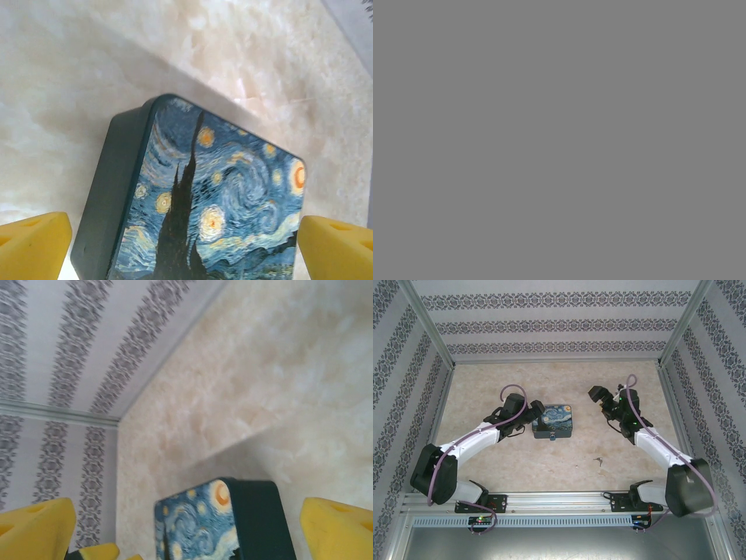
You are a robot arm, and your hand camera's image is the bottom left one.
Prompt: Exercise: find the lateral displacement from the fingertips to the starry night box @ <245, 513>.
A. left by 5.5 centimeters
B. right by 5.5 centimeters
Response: B. right by 5.5 centimeters

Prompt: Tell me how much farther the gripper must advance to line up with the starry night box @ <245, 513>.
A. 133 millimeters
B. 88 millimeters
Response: B. 88 millimeters

